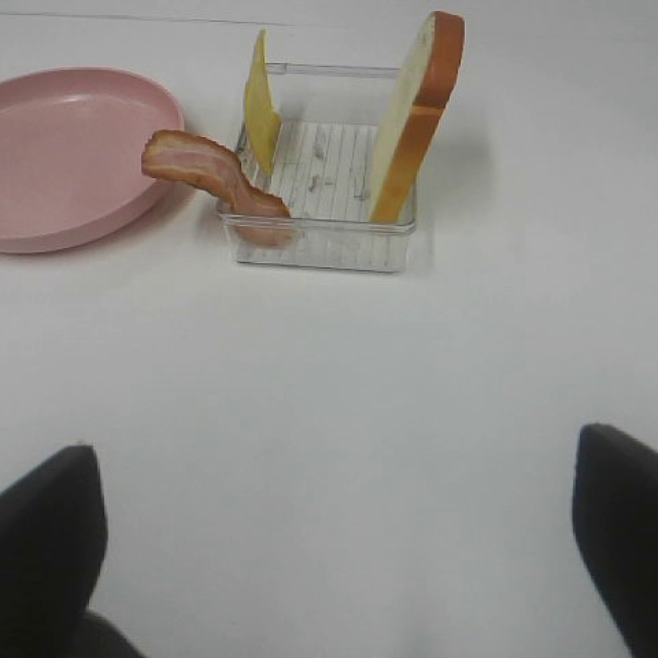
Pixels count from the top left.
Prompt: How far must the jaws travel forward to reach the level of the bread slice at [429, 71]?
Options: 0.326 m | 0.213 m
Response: 0.326 m

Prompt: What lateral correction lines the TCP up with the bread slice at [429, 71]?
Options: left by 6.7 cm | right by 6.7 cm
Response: right by 6.7 cm

